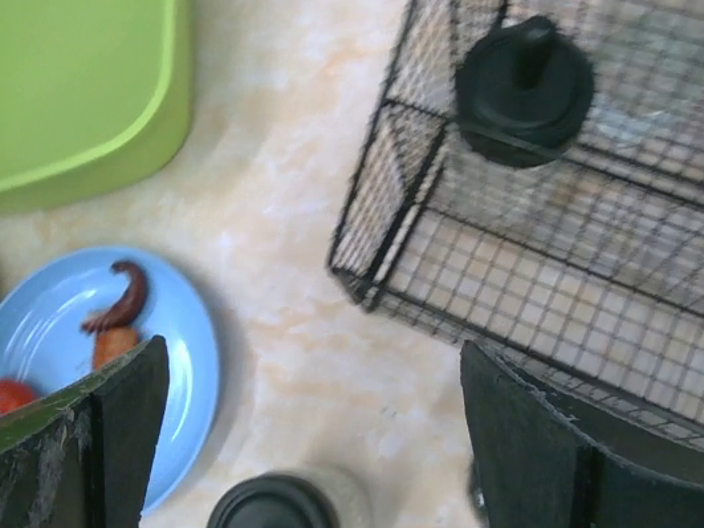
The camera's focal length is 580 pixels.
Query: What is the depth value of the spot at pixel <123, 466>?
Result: 0.112 meters or so.
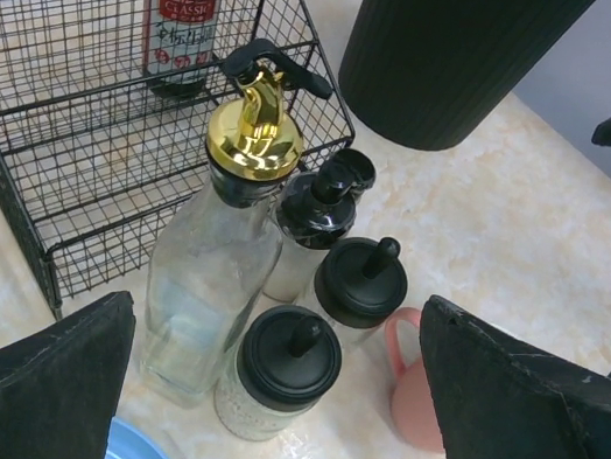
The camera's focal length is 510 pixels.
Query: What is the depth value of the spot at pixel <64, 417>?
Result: 0.097 meters or so.
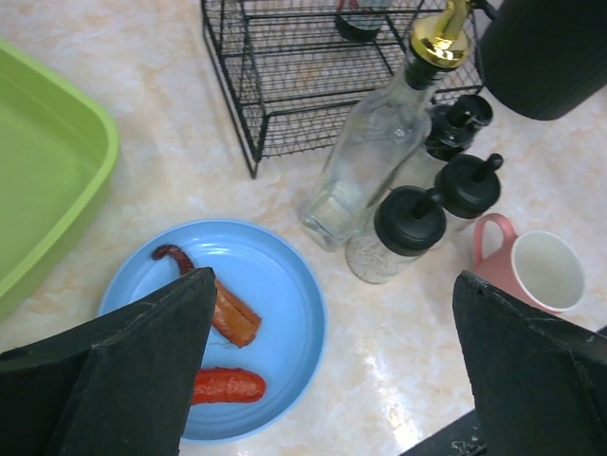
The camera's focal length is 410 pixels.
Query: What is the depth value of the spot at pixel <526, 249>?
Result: 0.408 meters or so.
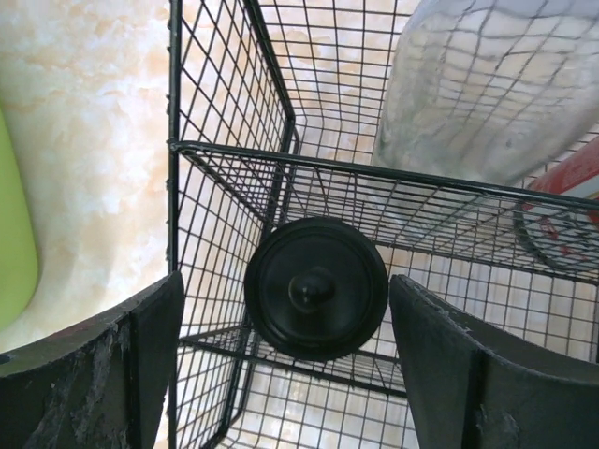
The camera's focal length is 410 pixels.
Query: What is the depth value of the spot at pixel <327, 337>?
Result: 0.168 meters or so.
